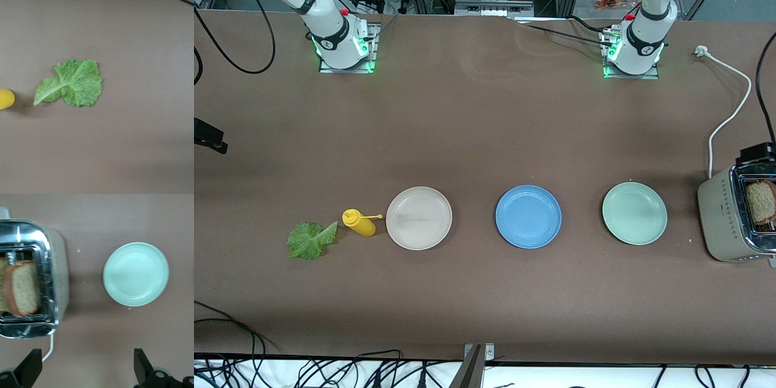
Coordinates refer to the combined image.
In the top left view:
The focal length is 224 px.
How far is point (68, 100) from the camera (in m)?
0.547
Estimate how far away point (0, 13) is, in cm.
51.9
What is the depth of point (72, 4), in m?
0.516
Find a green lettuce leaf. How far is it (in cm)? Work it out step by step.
Pixel: (70, 83)
Edge pixels: (43, 81), (102, 83)
Apparent span = sqrt((102 - 43)^2 + (83 - 81)^2) = 59 px
Real span: about 14.2 cm
Depth = focal length * real span / apparent span = 224 * 14.2 / 59 = 53.9 cm
